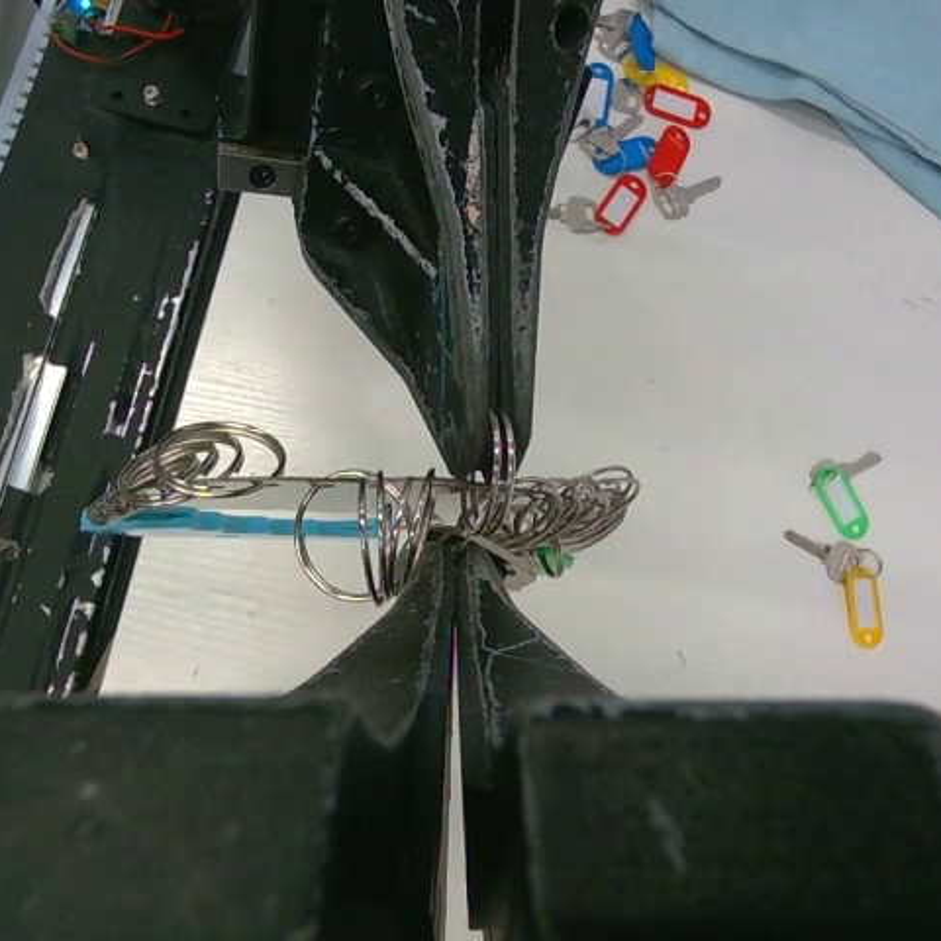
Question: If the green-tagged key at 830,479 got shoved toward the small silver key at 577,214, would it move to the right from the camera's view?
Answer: No.

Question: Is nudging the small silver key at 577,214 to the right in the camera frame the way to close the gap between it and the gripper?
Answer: No.

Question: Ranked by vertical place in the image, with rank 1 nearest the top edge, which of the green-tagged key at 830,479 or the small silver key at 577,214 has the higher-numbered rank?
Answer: The green-tagged key.

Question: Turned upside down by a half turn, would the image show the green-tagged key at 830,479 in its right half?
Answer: No.

